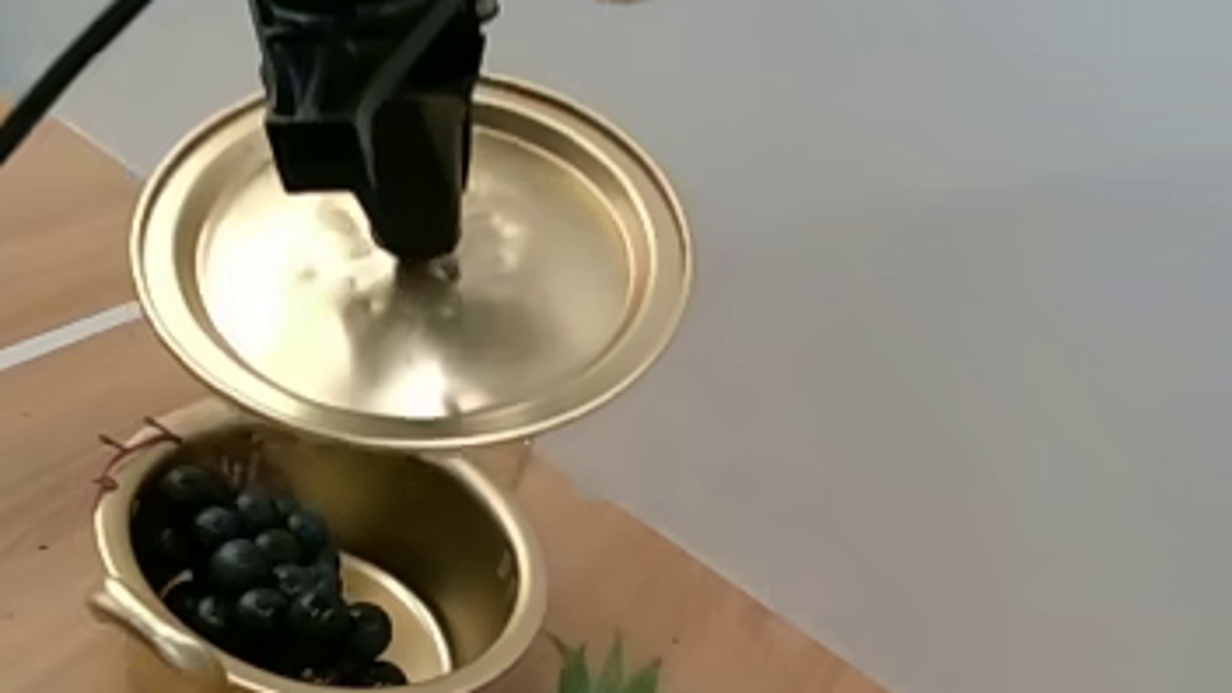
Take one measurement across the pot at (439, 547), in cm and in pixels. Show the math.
Actual size ≈ 14.6 cm
Edges: (103, 554), (518, 657)
Size in pixels = sqrt((518 - 103)^2 + (657 - 554)^2) = 428 px
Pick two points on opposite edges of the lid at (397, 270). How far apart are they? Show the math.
Actual size ≈ 17.1 cm
Edges: (140, 297), (687, 241)
Size in pixels = sqrt((687 - 140)^2 + (297 - 241)^2) = 550 px
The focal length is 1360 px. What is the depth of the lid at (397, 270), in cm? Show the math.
Depth = focal length * actual size / size in pixels = 1360 * 17.1 / 550 = 42.3 cm
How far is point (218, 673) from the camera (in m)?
0.424
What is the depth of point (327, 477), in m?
0.571
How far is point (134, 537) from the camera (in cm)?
49.5
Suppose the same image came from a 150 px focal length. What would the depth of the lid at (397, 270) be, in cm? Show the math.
Depth = focal length * actual size / size in pixels = 150 * 17.1 / 550 = 4.7 cm
